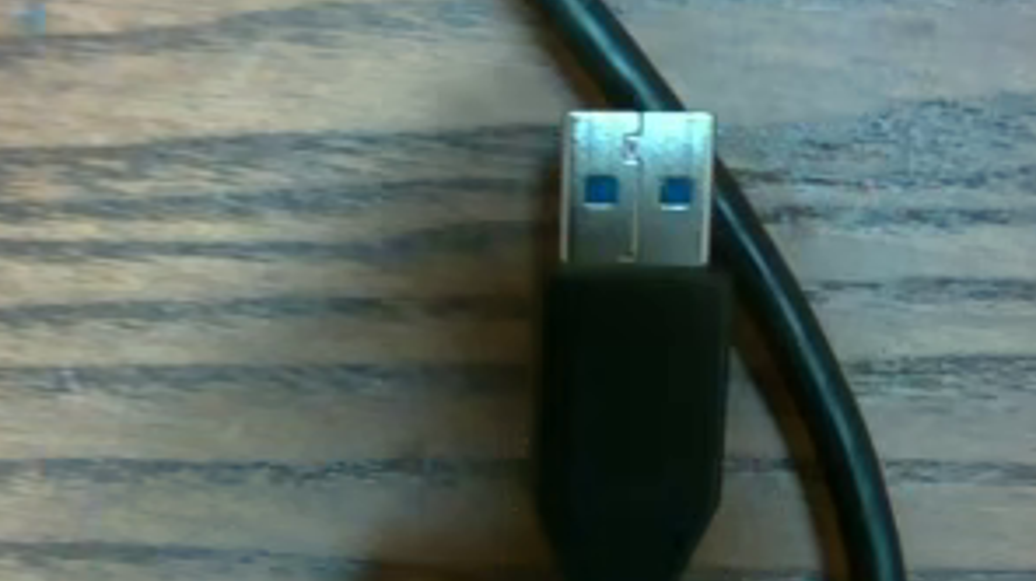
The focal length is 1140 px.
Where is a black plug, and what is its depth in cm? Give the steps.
Position in the image: (638, 306)
Endpoints: (539, 391), (727, 401)
Span in the image = sqrt((727 - 539)**2 + (401 - 391)**2) = 188 px
Actual span ~ 1.6 cm
Depth = focal length * actual span / span in the image = 1140 * 1.6 / 188 = 9.7 cm
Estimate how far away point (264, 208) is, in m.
0.110
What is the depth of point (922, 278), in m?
0.104
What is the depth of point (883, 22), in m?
0.103
